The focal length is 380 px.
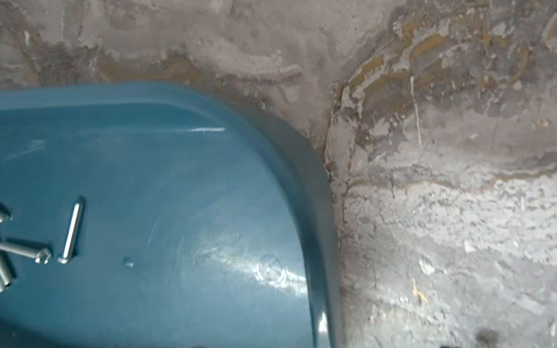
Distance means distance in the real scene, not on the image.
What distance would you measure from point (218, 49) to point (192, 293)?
0.11 meters

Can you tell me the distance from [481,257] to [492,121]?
53 mm

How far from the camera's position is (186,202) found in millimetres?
193

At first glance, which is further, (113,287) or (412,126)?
(113,287)

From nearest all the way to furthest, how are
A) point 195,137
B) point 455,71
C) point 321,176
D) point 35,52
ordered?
point 455,71
point 321,176
point 195,137
point 35,52

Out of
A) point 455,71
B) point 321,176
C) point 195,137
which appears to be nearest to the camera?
point 455,71

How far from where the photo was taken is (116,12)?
188 millimetres

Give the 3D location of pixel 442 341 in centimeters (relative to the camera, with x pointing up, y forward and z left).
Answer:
(-6.9, 16.4, -7.3)

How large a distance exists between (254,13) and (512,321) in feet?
0.54

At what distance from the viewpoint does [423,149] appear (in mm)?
149

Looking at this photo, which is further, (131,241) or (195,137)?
(131,241)

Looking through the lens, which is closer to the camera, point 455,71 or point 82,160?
point 455,71

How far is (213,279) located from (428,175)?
4.49 inches

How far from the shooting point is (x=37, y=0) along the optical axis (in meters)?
0.20

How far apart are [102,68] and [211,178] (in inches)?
2.94

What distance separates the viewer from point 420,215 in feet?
0.51

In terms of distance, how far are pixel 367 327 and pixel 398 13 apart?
13.0cm

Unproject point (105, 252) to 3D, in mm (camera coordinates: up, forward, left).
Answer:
(-38, 218, 89)

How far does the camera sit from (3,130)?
222 mm

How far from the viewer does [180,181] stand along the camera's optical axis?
0.19 metres

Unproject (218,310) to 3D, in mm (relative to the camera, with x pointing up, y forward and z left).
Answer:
(-63, 199, 28)

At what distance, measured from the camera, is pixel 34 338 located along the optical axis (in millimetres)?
248

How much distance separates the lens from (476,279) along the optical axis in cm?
15.3
